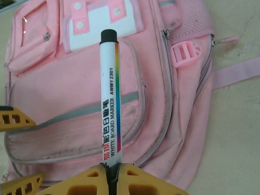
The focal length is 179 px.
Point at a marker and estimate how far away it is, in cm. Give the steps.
Position in the image: (110, 96)
Endpoints: (109, 29), (112, 165)
Size in pixels = sqrt((112 - 109)^2 + (165 - 29)^2) = 136 px
True size: about 6.9 cm
Depth = focal length * true size / size in pixels = 179 * 6.9 / 136 = 9.1 cm
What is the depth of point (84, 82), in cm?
22.9
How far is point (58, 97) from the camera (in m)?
0.239
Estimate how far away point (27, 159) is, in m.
0.233
